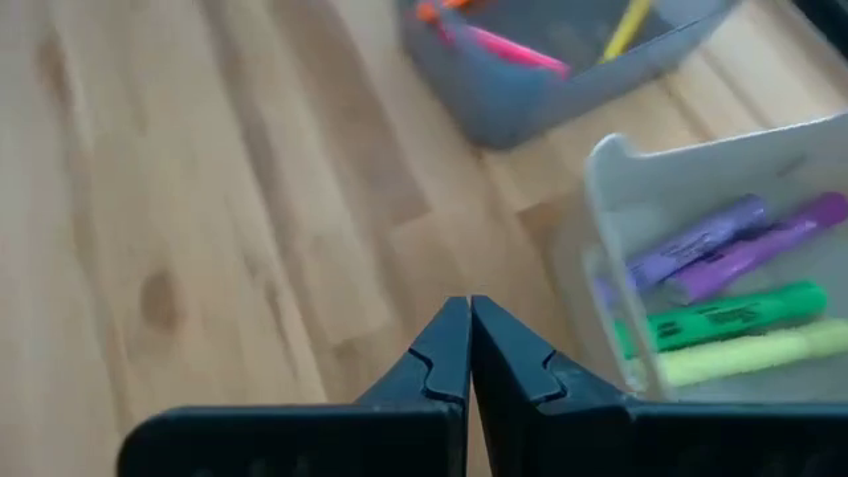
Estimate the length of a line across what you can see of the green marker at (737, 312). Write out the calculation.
Actual size ≈ 1.8 cm
Opposite edges: (734, 297), (742, 332)
Apparent size = √((742 - 734)² + (332 - 297)²) = 36 px
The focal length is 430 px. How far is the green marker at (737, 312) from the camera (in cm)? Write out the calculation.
Depth = focal length × actual size / apparent size = 430 × 1.8 / 36 = 21.5 cm
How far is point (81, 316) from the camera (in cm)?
21.9
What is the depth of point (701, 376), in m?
0.21
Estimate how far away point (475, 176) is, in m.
0.26
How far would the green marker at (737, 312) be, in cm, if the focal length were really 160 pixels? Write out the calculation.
Depth = focal length × actual size / apparent size = 160 × 1.8 / 36 = 8.0 cm
